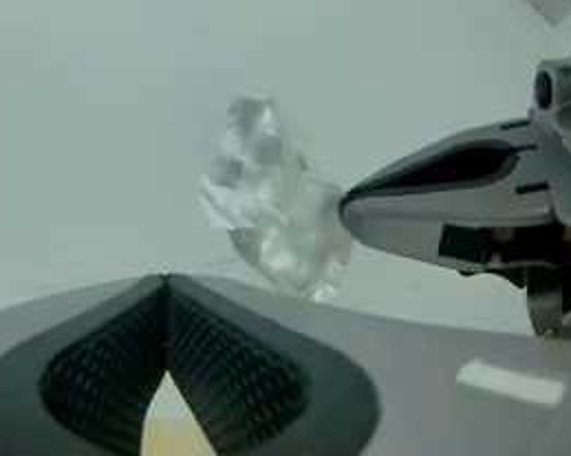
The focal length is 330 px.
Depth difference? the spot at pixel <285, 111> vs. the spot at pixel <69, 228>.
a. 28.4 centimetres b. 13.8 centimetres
b

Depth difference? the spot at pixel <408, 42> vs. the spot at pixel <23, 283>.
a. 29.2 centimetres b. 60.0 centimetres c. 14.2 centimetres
a

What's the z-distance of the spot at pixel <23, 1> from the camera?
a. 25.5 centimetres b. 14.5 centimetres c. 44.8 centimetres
c

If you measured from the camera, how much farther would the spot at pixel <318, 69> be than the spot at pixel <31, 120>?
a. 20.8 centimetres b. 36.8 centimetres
a

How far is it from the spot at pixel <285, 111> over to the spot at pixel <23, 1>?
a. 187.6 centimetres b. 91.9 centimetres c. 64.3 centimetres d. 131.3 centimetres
c

